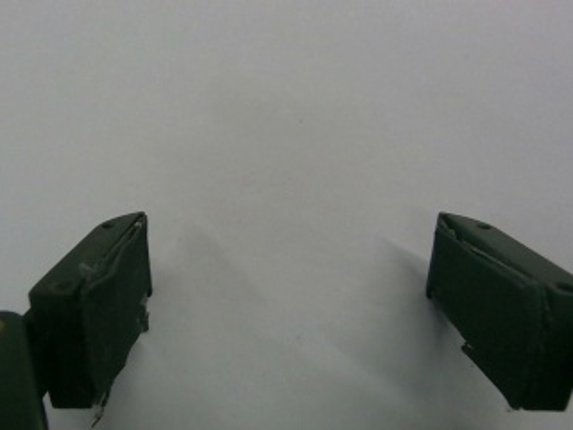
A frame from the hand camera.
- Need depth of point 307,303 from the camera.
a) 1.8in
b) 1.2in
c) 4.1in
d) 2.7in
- c
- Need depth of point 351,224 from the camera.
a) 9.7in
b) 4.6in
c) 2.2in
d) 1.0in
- b
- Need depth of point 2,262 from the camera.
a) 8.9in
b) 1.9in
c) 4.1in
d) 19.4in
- c
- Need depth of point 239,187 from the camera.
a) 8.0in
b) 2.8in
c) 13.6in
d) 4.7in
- d
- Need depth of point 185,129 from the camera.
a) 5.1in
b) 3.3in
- a
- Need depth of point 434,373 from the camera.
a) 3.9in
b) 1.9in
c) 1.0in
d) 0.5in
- a
